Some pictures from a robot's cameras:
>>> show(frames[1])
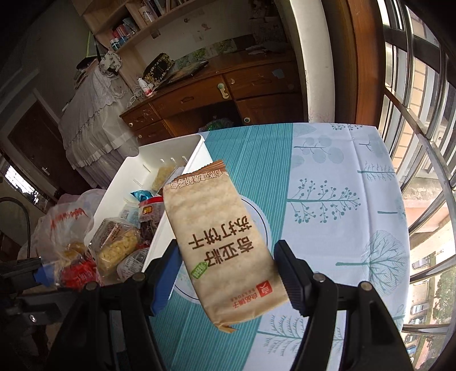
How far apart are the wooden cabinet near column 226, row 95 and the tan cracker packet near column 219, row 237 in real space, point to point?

83.1 centimetres

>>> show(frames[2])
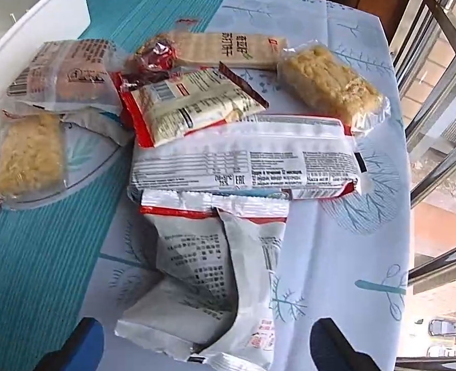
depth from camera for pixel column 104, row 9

36.3 centimetres

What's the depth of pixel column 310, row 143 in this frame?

19.9 centimetres

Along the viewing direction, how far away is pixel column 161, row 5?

35.8 centimetres

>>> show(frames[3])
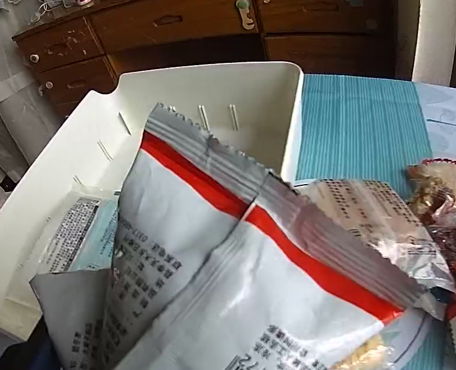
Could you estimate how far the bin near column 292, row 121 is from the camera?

26.3 centimetres

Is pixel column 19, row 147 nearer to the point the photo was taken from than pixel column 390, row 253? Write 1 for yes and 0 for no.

0

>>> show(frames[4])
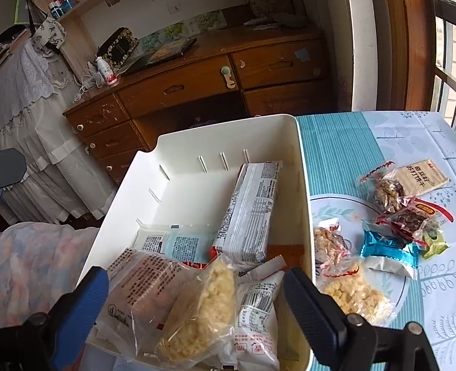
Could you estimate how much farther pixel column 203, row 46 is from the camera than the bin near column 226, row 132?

48.8 centimetres

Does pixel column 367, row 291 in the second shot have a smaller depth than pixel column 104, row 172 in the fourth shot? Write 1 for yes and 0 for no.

1

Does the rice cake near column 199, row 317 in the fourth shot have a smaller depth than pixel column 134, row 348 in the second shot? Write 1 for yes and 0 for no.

1

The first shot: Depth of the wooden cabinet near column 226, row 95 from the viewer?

75.8 centimetres

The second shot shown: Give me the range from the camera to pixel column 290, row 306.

18.8 centimetres

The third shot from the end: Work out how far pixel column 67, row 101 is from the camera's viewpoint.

20.3 centimetres

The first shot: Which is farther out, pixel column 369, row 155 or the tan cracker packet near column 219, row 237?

pixel column 369, row 155

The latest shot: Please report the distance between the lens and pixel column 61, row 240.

54.5 centimetres

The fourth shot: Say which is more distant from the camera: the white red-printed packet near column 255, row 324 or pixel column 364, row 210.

pixel column 364, row 210

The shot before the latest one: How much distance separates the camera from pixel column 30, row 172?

29.8 centimetres

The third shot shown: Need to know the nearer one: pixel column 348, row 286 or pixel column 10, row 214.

pixel column 348, row 286

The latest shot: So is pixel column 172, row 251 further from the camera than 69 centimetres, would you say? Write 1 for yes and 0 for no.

0

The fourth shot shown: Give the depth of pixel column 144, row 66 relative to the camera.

81.3 centimetres

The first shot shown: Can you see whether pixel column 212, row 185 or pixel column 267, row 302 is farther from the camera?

pixel column 212, row 185

